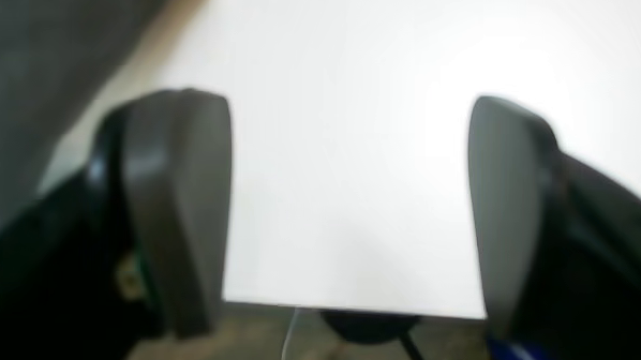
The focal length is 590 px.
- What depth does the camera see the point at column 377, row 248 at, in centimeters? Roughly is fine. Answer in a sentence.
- Measured from the camera, the point at column 377, row 248 is 19 cm away.
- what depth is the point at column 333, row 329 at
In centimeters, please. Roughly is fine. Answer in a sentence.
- The camera depth at the point at column 333, row 329 is 108 cm.
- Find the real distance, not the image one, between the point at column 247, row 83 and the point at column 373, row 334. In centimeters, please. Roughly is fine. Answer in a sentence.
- The Euclidean distance from the point at column 247, row 83 to the point at column 373, row 334 measures 97 cm.
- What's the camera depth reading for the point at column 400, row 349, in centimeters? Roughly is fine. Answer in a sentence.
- The distance between the lens and the point at column 400, row 349 is 114 cm.
